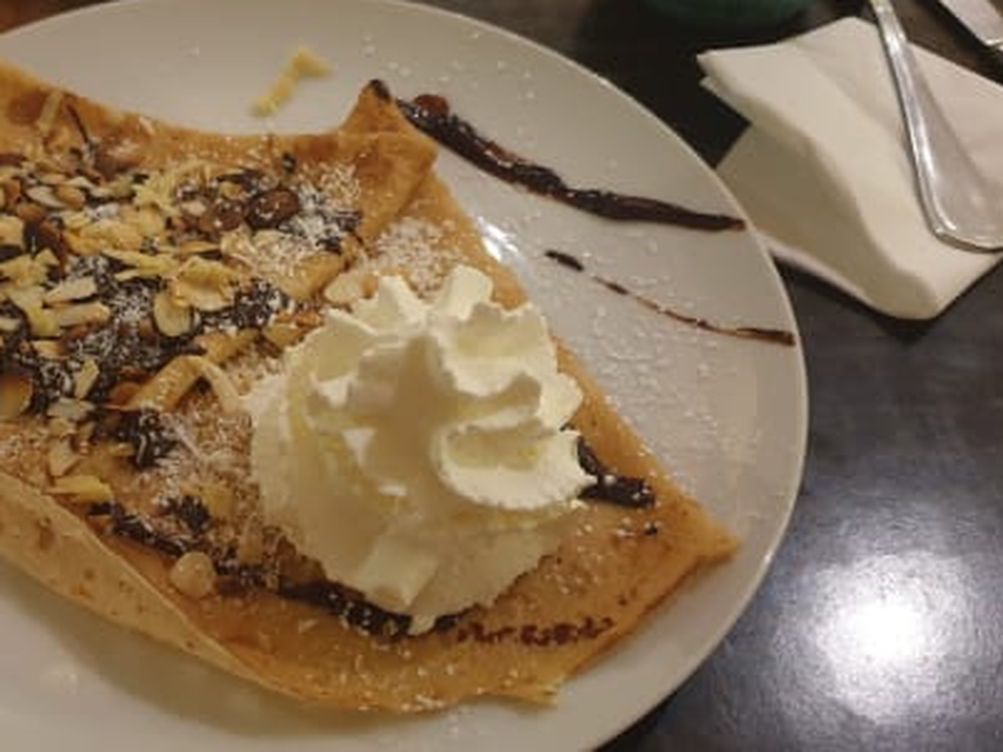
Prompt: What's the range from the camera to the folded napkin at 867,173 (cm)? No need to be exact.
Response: 40

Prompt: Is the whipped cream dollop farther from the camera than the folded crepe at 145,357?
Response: No

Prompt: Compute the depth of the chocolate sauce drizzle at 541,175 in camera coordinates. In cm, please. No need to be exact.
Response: 40

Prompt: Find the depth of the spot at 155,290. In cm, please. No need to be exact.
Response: 35

